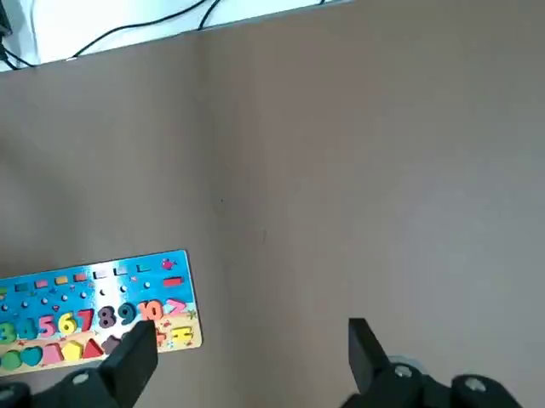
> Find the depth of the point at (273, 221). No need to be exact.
The depth is 58 cm.
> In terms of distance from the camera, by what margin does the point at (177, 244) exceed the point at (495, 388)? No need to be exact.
Approximately 51 cm.
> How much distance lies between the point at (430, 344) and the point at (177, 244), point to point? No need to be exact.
Roughly 48 cm in a straight line.
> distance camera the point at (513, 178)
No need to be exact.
Around 56 cm.
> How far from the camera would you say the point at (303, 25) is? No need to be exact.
57 cm.
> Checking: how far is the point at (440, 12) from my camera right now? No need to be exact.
It's 56 cm away.
